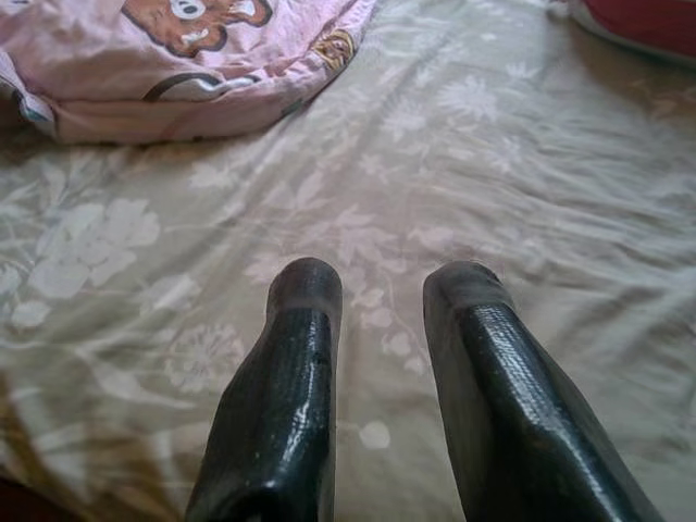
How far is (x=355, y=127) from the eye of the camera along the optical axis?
0.532 metres

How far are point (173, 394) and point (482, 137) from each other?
1.441 feet

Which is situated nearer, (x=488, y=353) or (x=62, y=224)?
(x=488, y=353)

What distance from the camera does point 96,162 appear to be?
474 millimetres

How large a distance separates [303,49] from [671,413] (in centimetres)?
56.5

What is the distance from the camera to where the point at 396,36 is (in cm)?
66.0

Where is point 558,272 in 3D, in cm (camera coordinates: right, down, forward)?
(20.2, 1.0, 42.1)

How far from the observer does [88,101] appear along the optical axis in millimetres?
473

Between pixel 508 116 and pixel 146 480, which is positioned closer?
pixel 146 480

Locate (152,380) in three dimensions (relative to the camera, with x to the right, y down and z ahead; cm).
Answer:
(-15.6, 9.3, 34.8)

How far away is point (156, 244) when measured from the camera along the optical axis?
41.9 centimetres

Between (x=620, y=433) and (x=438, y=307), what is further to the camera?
(x=620, y=433)

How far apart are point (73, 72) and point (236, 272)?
291mm

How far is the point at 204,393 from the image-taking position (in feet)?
1.127

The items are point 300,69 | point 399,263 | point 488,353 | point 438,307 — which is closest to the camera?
point 488,353

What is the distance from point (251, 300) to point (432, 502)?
215 mm

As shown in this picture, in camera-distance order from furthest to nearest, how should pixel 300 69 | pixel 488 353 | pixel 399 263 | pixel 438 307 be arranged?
pixel 300 69
pixel 399 263
pixel 438 307
pixel 488 353

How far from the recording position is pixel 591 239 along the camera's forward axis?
1.467 feet

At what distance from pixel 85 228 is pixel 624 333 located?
51.1cm

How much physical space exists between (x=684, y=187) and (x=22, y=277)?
694 millimetres

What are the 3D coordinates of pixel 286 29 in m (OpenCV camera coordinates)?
(-0.087, -0.323, 0.606)

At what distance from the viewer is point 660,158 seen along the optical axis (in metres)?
0.526

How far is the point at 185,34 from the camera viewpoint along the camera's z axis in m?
0.606
